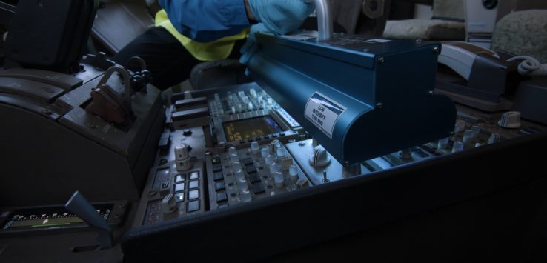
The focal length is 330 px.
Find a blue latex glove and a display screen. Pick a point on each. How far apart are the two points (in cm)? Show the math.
Blue latex glove: at (251, 43), depth ≈ 93.4 cm
Display screen: at (250, 128), depth ≈ 67.7 cm
Offset across the image ≈ 24.3 cm
Depth offset = 93.4 - 67.7 = 25.7 cm
Straight-line distance = sqrt(offset across the image^2 + depth offset^2) = sqrt(24.3^2 + 25.7^2) = 35.4 cm
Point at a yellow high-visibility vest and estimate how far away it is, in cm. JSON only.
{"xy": [201, 47], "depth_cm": 100.0}
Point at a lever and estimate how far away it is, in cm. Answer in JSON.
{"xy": [90, 218], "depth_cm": 40.3}
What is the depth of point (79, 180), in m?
0.49
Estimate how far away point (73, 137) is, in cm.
47.5
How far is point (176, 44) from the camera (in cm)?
100.6
